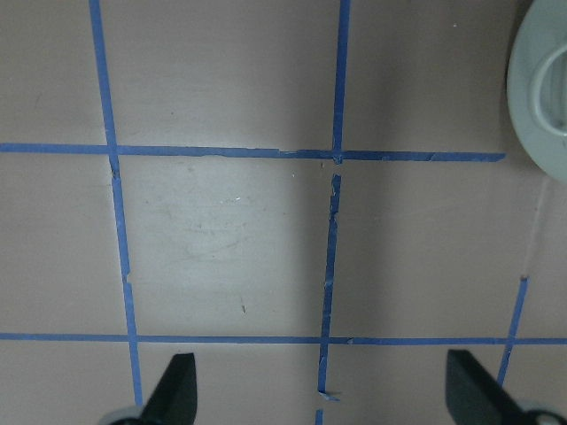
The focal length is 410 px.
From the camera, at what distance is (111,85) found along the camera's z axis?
41.2cm

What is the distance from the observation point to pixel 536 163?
1.371ft

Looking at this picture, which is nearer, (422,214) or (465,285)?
(422,214)

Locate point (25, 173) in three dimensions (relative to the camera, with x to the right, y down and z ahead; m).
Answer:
(-0.279, -0.044, 0.438)

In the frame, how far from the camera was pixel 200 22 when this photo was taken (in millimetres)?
395

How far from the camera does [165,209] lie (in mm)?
456

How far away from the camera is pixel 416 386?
0.546m

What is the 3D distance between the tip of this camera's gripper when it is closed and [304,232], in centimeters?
31.1

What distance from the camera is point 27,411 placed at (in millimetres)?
544

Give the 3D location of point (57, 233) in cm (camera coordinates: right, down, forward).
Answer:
(-25.7, 2.2, 46.2)

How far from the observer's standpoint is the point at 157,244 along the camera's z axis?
18.49 inches

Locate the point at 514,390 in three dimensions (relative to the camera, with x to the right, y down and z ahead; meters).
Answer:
(0.309, 0.240, 0.554)

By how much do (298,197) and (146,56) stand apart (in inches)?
8.27

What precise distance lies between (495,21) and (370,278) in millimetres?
300

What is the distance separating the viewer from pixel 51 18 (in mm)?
390

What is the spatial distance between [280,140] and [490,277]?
302mm

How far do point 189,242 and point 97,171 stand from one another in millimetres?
124

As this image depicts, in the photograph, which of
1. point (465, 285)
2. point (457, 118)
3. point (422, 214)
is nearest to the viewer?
point (457, 118)

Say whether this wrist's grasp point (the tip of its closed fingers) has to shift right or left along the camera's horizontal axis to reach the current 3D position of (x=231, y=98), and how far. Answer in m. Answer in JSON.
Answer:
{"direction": "left", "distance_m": 0.068}

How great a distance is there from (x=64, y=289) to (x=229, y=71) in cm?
32.0

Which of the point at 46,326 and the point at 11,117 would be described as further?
the point at 46,326

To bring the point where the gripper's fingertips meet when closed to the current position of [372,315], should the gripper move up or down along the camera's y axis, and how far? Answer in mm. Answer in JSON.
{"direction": "down", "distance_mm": 68}

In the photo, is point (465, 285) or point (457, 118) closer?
point (457, 118)

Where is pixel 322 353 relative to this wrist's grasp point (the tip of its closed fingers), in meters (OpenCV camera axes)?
(0.035, 0.121, 0.365)

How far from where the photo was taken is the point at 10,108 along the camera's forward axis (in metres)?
0.416

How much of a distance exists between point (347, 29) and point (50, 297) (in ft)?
1.478

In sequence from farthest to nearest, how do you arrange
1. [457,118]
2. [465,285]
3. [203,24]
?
[465,285] > [457,118] > [203,24]
